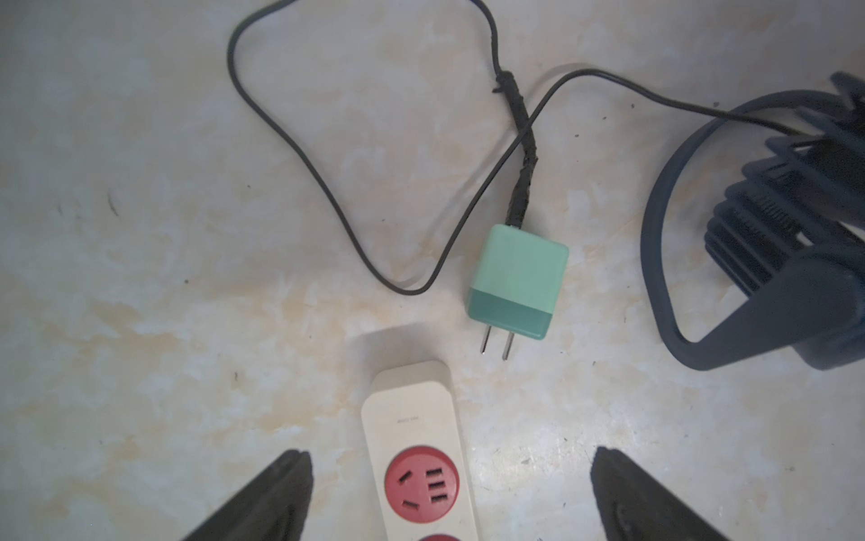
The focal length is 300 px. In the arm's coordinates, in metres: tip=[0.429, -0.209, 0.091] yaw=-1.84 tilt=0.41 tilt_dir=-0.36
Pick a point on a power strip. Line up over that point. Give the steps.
Power strip: pixel (410, 410)
Spot straight below the gripper: (436, 388)
Gap right in the image ≈ -0.013 m
Gap up in the image ≈ -0.010 m
Image right, in the arm's axes = (cos(yaw), sin(yaw)) = (cos(-1.84), sin(-1.84)) = (-0.266, -0.964)
Image up, in the arm's axes = (-sin(yaw), cos(yaw)) = (0.964, -0.266)
Move = gap right * image right + gap up * image up = -0.013 * (-0.266, -0.964) + (-0.010) * (0.964, -0.266) = (-0.006, 0.015) m
New position = tip + move = (0.429, -0.209) + (-0.006, 0.015) = (0.423, -0.194) m
Length of the move = sqrt((-0.006)^2 + 0.015^2) = 0.016 m
Lined up to begin with (within 0.02 m)? 0.016 < 0.02, so yes
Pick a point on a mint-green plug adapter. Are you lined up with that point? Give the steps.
Mint-green plug adapter: pixel (524, 262)
Spot straight below the gripper: (436, 388)
Gap right in the image ≈ 0.041 m
Gap up in the image ≈ 0.057 m
Image right, in the arm's axes = (cos(yaw), sin(yaw)) = (cos(-1.84), sin(-1.84)) = (-0.266, -0.964)
Image up, in the arm's axes = (-sin(yaw), cos(yaw)) = (0.964, -0.266)
Move = gap right * image right + gap up * image up = 0.041 * (-0.266, -0.964) + 0.057 * (0.964, -0.266) = (0.044, -0.055) m
New position = tip + move = (0.429, -0.209) + (0.044, -0.055) = (0.473, -0.264) m
Length of the move = sqrt(0.044^2 + (-0.055)^2) = 0.070 m
Lined up (within 0.02 m)? 0.070 >= 0.02, so no
